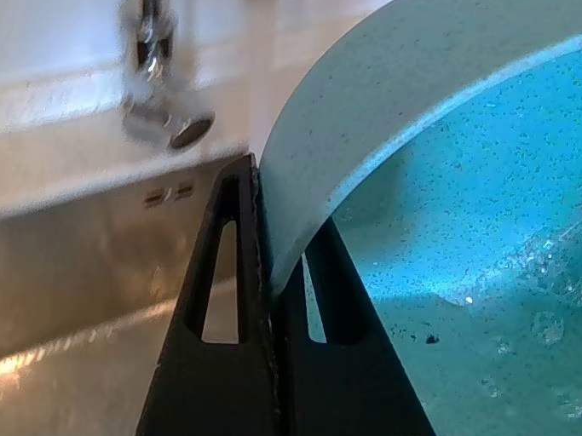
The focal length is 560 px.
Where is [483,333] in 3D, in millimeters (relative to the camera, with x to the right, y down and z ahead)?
(55, 34, 172)

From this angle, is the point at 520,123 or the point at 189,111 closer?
the point at 520,123

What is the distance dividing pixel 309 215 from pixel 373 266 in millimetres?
84

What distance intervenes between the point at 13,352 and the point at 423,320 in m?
0.520

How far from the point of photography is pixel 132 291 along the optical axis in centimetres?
59.5

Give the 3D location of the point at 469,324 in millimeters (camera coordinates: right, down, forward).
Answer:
(51, 32, 174)

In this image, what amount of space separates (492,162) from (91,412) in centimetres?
51.2

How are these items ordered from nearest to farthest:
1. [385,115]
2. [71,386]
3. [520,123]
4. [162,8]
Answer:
1. [385,115]
2. [520,123]
3. [162,8]
4. [71,386]

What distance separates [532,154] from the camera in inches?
6.29

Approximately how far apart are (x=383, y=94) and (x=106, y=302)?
1.792 feet

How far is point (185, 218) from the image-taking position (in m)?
0.567

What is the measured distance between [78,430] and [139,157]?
0.922ft

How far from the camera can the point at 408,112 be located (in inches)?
3.47

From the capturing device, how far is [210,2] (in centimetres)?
54.4

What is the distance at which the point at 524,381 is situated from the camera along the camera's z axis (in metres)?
0.162

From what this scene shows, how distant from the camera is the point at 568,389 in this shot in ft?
0.516

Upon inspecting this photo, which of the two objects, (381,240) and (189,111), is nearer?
(381,240)

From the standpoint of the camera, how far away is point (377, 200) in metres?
0.165

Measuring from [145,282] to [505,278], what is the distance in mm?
482

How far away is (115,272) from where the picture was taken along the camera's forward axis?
1.843 feet

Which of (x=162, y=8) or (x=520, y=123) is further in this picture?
(x=162, y=8)

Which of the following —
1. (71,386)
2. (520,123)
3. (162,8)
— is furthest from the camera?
(71,386)

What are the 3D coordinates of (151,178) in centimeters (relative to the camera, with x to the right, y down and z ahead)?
(-13.3, -3.7, 50.9)
